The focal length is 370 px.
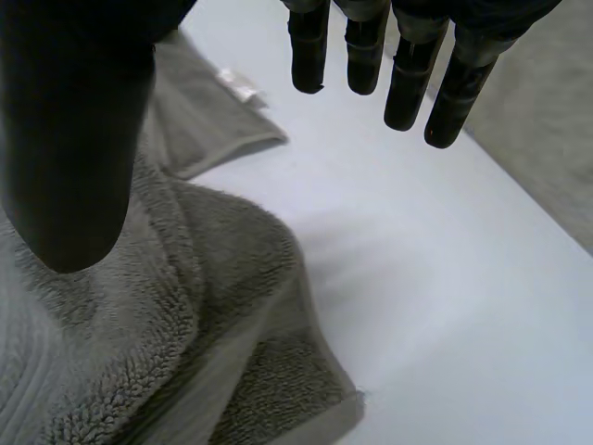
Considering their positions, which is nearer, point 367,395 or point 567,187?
point 367,395

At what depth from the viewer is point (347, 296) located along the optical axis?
0.371m

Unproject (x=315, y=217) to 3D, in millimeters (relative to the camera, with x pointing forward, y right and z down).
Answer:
(413, 25, -2)

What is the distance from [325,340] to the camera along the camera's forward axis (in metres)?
0.338

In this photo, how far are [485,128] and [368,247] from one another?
34.5 centimetres

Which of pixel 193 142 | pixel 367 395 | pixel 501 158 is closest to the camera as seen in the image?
pixel 367 395

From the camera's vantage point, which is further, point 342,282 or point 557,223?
point 557,223

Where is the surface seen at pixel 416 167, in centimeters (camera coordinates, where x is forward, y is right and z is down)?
(49.8, 16.8, -7.1)

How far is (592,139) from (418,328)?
0.374 metres

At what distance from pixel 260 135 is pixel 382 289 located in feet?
0.781

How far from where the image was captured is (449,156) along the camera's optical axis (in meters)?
0.535

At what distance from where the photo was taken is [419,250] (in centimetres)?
42.8

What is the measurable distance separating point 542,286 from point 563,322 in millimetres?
44

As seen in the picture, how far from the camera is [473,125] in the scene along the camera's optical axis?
23.90 inches

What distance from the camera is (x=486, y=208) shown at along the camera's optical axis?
49.5 cm

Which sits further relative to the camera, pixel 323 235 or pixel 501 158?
pixel 501 158

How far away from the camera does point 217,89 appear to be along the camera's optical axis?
19.21 inches

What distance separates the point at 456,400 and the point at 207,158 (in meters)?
0.360

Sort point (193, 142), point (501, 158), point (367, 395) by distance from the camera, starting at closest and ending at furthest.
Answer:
point (367, 395) < point (193, 142) < point (501, 158)

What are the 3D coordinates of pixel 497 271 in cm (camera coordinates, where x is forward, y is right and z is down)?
(43.7, 24.6, 6.2)

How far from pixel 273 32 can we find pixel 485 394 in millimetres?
563

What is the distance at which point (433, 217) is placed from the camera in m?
0.461

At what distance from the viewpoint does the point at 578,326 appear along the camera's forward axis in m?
0.417
